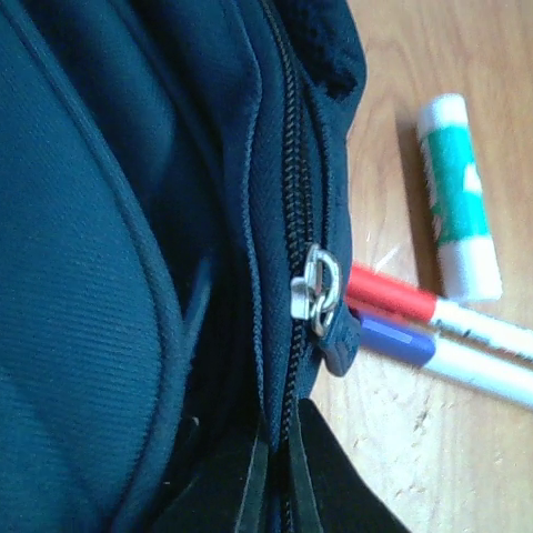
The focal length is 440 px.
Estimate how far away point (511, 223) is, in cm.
19.1
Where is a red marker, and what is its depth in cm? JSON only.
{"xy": [375, 293], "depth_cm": 15.6}
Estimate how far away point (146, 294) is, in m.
0.080
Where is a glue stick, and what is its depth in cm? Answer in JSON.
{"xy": [462, 233], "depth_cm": 16.2}
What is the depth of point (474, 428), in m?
0.162
